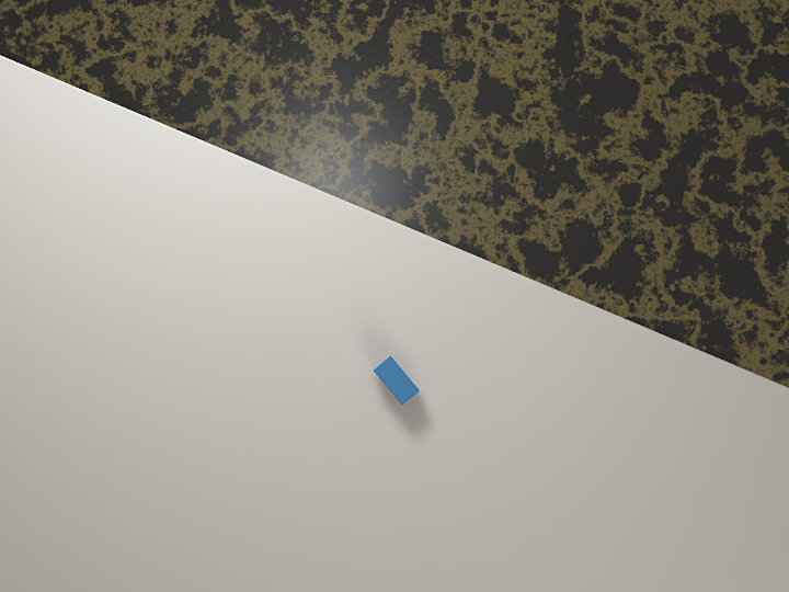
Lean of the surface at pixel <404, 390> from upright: 90 deg
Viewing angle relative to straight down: 5 deg
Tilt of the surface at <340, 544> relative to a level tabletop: 0 deg
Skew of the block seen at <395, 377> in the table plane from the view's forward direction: 41 deg
